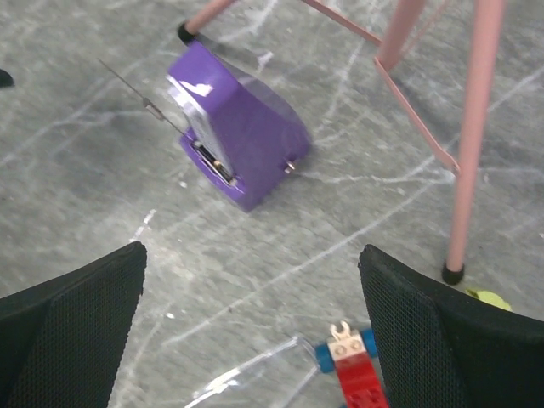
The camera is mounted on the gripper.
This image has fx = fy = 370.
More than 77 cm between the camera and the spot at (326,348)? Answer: no
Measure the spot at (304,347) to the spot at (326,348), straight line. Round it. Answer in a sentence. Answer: distance from the spot at (304,347) to the spot at (326,348) is roughly 3 cm
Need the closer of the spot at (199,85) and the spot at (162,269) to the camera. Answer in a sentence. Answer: Of the spot at (199,85) and the spot at (162,269), the shallower in depth is the spot at (199,85).
